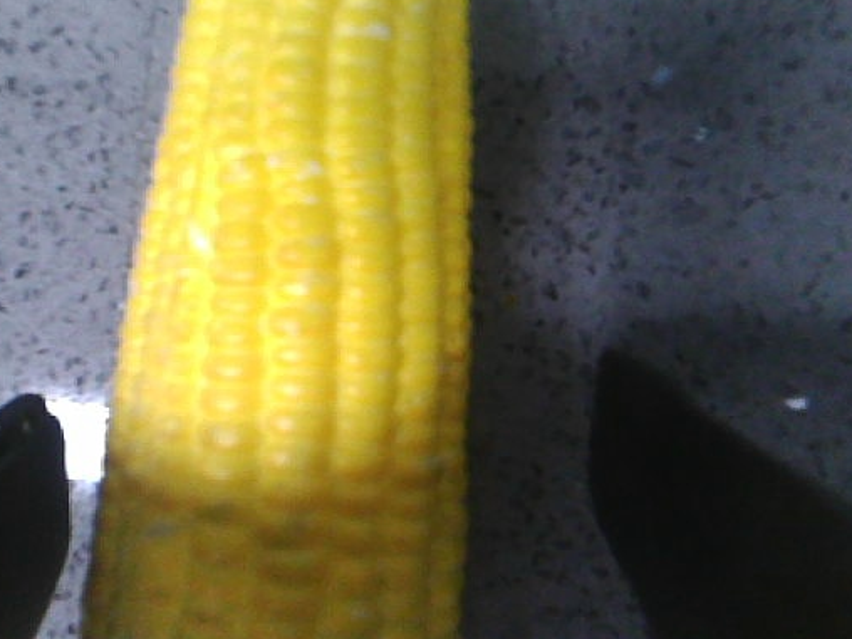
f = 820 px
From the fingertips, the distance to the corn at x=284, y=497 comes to 2 cm.
